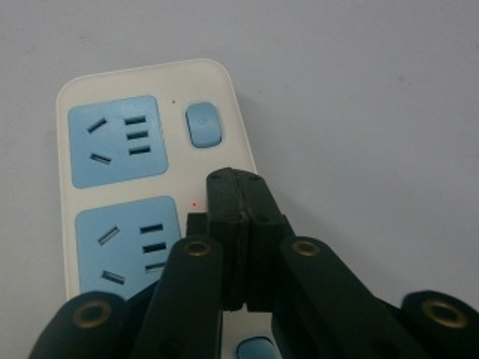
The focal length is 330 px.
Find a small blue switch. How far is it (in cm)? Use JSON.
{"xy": [205, 123], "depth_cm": 12.3}
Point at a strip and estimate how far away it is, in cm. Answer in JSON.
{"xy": [142, 171], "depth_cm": 11.7}
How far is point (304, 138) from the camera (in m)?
0.157
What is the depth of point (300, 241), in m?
0.074
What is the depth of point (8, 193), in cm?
14.4
